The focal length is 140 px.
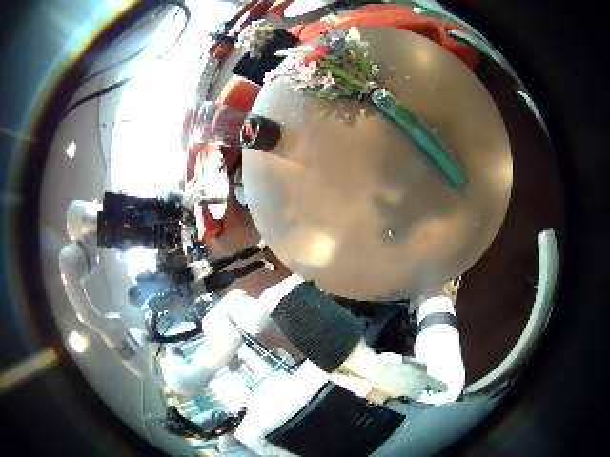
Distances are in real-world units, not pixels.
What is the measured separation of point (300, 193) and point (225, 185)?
4.508ft

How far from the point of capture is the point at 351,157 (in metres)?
0.313

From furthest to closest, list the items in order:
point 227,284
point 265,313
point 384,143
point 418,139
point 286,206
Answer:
1. point 227,284
2. point 286,206
3. point 265,313
4. point 384,143
5. point 418,139

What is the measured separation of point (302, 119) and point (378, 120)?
0.746ft

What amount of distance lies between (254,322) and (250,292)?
8.778ft

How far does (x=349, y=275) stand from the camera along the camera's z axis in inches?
14.64

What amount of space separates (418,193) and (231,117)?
495 mm

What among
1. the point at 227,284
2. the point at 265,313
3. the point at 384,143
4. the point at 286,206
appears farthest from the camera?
the point at 227,284

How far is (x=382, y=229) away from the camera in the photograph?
0.300m

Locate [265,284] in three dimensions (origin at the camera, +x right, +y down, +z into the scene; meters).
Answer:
(-0.551, 0.955, 2.163)

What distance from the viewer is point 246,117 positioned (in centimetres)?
35.4

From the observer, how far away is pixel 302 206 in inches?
17.22

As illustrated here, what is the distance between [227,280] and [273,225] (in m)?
1.304

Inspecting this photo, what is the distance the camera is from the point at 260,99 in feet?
1.545

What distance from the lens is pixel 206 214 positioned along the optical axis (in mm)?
2605

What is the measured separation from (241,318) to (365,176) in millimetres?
498

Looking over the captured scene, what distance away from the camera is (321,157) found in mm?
364

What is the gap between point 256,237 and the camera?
2.052 m

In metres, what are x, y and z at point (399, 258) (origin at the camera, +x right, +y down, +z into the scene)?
(0.224, 0.075, 0.282)

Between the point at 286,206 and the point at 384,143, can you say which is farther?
the point at 286,206

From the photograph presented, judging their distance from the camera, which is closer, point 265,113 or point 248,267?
point 265,113

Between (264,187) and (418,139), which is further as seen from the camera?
(264,187)

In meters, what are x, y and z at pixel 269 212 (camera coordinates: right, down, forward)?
(-0.117, -0.048, 0.541)
